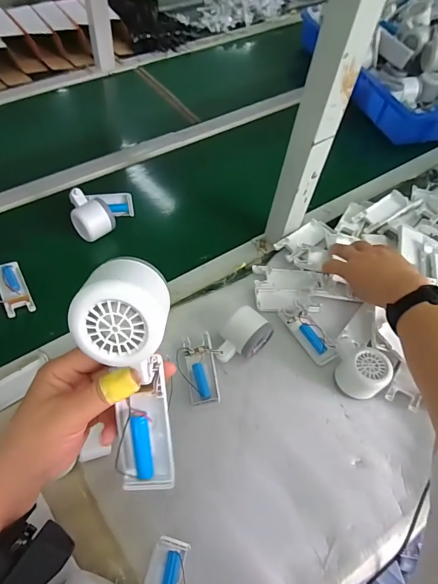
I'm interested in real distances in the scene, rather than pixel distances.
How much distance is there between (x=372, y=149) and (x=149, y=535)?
0.942 m

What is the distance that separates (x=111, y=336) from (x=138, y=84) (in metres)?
0.941

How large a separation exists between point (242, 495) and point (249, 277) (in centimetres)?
32.1

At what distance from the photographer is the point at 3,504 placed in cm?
21.3

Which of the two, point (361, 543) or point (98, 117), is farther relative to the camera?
point (98, 117)

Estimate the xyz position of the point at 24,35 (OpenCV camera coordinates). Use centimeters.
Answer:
(-45.0, -57.2, 86.5)

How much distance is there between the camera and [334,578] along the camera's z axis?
1.189 feet

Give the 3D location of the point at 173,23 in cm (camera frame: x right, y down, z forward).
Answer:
(-13.2, -71.3, 107.3)

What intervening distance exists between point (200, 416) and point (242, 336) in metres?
0.121

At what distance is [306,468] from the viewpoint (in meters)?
0.434

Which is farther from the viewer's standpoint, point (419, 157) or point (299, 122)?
point (419, 157)

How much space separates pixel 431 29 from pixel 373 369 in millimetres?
849

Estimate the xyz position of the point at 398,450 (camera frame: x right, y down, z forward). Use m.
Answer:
(0.223, 0.205, 0.452)

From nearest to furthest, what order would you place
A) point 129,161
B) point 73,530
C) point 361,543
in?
point 73,530
point 361,543
point 129,161

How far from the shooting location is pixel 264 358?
1.702ft

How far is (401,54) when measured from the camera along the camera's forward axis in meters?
0.905

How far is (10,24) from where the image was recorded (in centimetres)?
87.2

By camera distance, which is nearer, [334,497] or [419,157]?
[334,497]

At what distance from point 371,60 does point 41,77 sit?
29.72 inches

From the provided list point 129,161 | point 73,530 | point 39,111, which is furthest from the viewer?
point 39,111

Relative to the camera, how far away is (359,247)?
1.823 ft

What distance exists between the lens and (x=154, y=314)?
22.1 centimetres

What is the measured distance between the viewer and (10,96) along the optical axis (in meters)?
0.842
